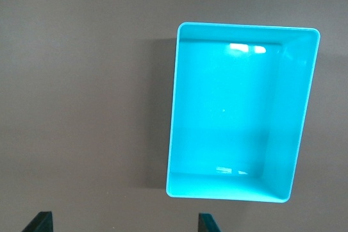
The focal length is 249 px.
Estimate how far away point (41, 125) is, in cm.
56.4
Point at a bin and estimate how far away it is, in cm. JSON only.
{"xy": [239, 111], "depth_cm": 54.4}
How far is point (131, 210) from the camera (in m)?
0.602
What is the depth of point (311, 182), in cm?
57.2
